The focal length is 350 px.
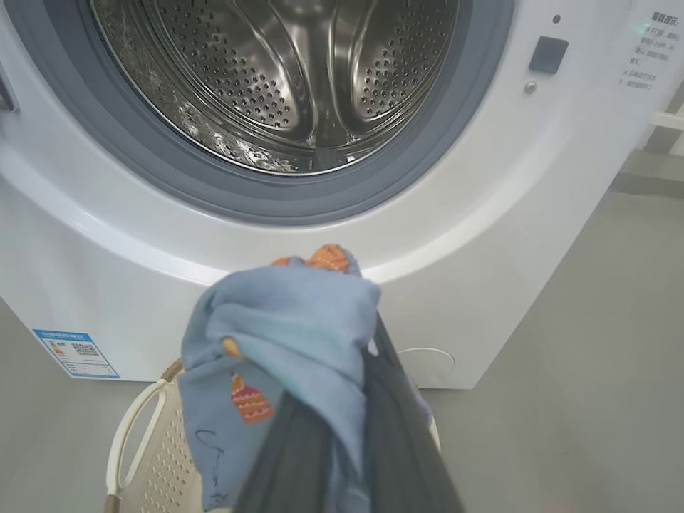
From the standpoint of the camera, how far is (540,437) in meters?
0.464

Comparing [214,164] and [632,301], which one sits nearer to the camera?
[214,164]

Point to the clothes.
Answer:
[286, 321]

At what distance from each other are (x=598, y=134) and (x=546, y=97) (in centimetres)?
5.1

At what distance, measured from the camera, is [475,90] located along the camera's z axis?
248 millimetres

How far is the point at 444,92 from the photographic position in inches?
9.92

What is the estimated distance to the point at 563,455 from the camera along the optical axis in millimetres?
444

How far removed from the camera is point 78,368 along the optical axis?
1.499ft

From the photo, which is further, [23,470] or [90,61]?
[23,470]

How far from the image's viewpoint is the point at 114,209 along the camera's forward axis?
31.3 centimetres

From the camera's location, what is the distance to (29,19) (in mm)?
213

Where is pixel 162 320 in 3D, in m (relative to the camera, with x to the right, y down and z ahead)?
(-0.196, 0.070, 0.391)

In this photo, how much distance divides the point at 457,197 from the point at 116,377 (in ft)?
1.592

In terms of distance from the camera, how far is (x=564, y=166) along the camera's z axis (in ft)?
0.887

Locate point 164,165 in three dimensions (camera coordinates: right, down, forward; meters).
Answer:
(-0.144, -0.074, 0.287)

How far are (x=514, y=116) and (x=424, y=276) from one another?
0.166 metres

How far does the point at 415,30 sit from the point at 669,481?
0.726 m

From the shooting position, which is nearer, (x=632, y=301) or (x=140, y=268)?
(x=140, y=268)
